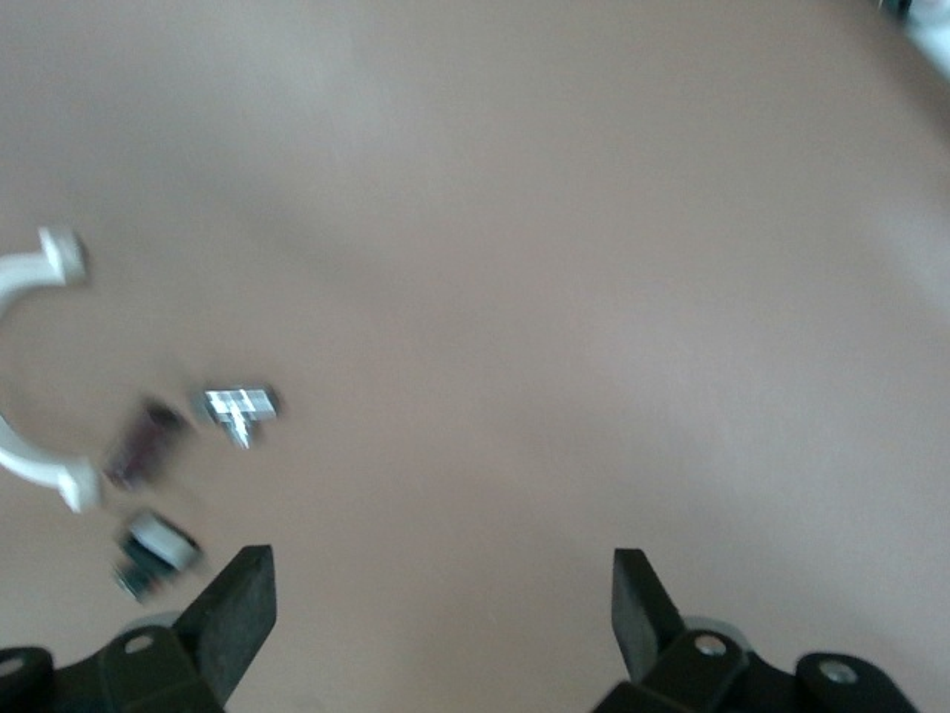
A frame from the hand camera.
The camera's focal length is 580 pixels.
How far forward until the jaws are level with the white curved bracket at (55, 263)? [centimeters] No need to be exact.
About 24 cm, forward only.
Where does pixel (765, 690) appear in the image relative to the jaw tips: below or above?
In the image, pixel (765, 690) is below the jaw tips.
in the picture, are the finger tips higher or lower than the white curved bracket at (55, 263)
In the picture, the finger tips appear lower than the white curved bracket at (55, 263).
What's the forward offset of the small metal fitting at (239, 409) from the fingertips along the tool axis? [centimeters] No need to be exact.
25 cm ahead.
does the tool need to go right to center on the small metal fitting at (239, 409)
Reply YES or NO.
NO.
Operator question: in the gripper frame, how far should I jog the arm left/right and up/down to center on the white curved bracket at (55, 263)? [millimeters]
Go 287 mm to the left and 111 mm up.
